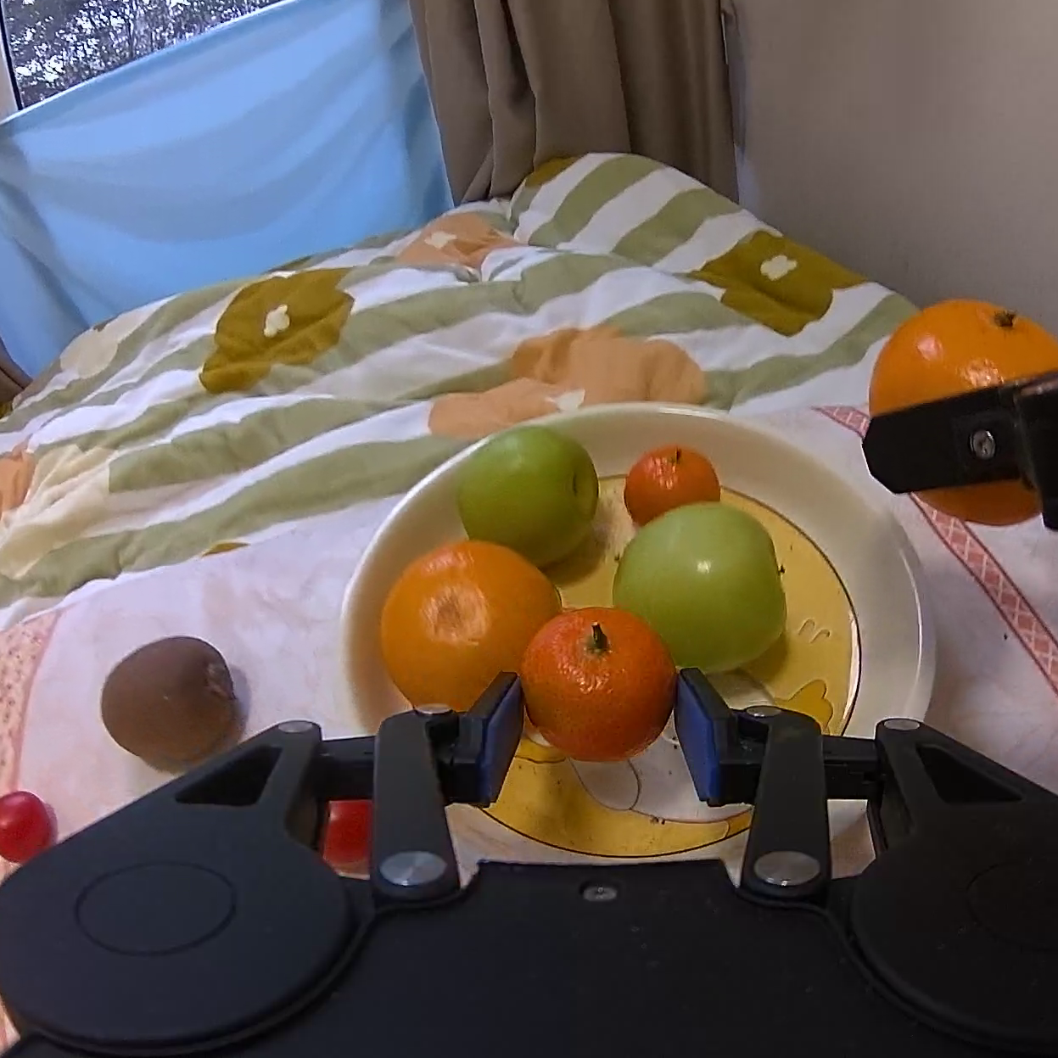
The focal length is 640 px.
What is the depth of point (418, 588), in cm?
19.0
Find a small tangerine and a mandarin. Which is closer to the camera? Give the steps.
Small tangerine: at (673, 484), depth ≈ 23.6 cm
Mandarin: at (599, 685), depth ≈ 13.4 cm
Comparison: 13.4 < 23.6
Closer to the camera: mandarin
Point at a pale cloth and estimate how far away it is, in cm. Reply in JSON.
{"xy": [1036, 635], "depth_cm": 21.1}
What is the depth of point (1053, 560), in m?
0.228
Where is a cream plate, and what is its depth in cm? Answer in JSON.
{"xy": [892, 550], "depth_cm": 20.8}
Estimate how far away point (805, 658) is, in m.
0.211
